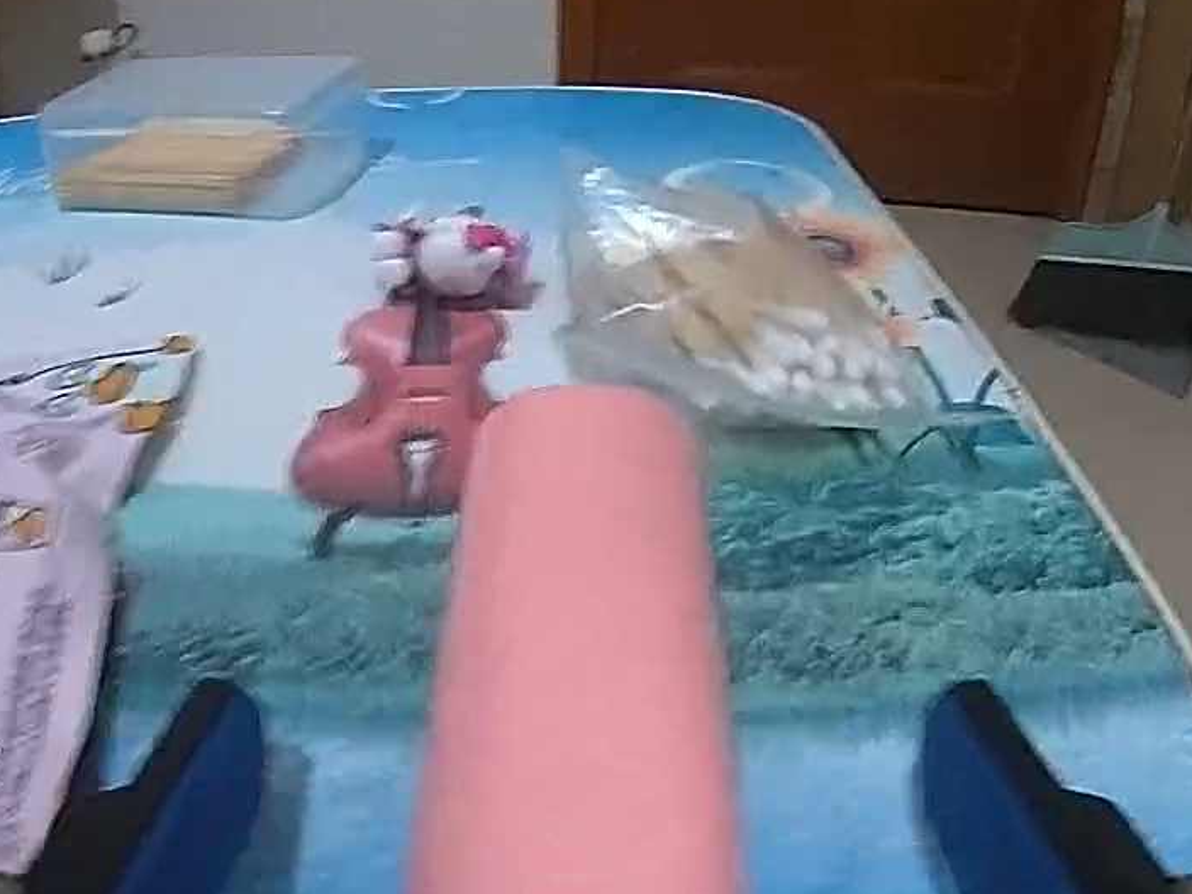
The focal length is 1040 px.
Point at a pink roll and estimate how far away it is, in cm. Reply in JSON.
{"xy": [577, 723], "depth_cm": 9.9}
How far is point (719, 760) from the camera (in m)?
0.102
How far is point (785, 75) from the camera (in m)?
1.526
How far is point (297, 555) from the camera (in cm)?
16.2
